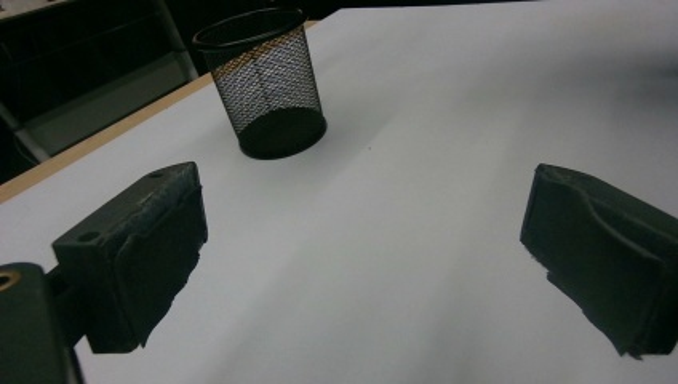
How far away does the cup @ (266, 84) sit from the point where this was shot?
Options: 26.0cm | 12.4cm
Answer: 26.0cm
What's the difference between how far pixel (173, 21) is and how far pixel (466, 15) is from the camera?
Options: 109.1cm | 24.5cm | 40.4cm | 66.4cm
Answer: 109.1cm
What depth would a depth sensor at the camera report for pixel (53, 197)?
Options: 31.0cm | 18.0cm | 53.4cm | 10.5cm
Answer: 31.0cm
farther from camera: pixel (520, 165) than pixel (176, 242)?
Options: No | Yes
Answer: Yes
